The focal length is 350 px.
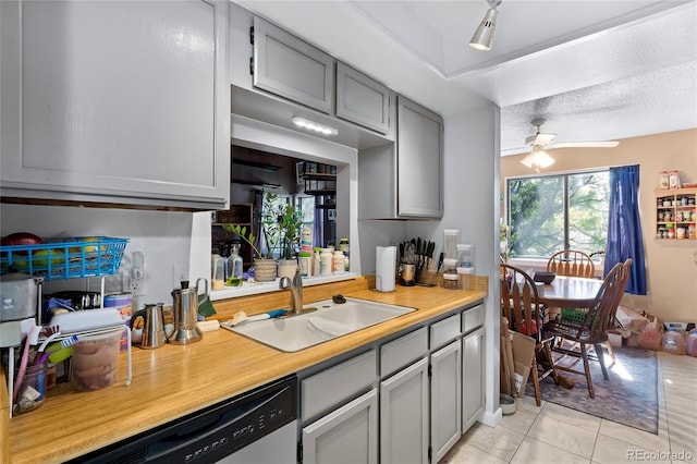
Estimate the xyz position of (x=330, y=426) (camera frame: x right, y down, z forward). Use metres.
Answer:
(-0.06, 0.69, 1.22)

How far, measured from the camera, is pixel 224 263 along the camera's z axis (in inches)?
64.4

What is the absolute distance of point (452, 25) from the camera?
1860 mm

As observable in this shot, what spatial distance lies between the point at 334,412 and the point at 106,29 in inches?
55.2

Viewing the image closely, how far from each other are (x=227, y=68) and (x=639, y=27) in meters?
1.67

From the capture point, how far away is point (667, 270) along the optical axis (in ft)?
12.8

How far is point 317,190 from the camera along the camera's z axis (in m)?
2.58

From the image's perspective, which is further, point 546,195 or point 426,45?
point 546,195

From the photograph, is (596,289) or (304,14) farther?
(596,289)

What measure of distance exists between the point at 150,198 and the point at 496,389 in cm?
235

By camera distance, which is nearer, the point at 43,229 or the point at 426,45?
the point at 43,229

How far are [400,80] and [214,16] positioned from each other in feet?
3.42

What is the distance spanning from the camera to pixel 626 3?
139 centimetres

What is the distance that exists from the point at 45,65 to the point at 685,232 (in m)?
5.26

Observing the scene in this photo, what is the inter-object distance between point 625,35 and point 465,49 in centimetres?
69

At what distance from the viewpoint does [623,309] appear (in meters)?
3.96

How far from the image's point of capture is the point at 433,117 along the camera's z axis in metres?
2.43

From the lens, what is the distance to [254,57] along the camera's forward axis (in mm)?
1342

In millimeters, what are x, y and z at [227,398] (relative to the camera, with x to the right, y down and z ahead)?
(-329, 449, 936)

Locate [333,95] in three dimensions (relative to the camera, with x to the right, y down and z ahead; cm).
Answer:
(-7, -66, 167)

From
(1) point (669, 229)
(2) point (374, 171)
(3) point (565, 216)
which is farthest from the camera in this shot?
(3) point (565, 216)

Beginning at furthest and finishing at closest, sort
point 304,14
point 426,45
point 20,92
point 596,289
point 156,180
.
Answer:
point 596,289 → point 426,45 → point 304,14 → point 156,180 → point 20,92

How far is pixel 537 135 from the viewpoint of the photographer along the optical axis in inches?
125
